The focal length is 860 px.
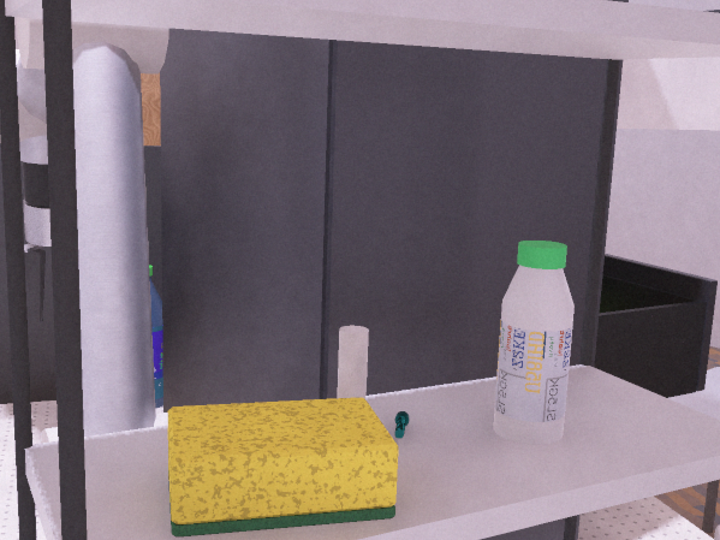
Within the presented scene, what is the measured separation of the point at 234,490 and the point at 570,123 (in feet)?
1.691

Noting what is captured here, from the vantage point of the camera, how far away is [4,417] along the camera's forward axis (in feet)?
4.216

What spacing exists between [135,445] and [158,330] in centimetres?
82.1

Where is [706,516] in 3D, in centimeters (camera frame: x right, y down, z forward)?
(93.1, 66.3, 230.5)

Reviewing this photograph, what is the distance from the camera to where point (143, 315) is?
2.596 feet

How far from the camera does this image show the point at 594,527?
3.332 ft

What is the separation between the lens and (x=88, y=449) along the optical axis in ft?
1.680

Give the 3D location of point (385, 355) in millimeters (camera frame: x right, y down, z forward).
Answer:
(22, 74, 741)

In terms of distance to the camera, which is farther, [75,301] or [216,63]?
[216,63]

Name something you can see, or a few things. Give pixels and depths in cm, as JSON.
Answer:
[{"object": "bottle", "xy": [535, 346], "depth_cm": 52.9}, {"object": "cylinder", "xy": [352, 362], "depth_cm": 55.5}, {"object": "sponge", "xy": [278, 466], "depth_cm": 41.9}]

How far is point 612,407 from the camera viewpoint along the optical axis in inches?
24.18

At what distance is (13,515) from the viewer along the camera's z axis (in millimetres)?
998

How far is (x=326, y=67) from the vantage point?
67.4 cm

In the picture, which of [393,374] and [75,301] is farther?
[393,374]

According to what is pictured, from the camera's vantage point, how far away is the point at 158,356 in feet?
4.364

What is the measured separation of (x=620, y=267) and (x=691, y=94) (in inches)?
10.29

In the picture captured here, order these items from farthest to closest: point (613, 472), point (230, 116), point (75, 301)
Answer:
point (230, 116), point (613, 472), point (75, 301)

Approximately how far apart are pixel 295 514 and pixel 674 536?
2.373ft
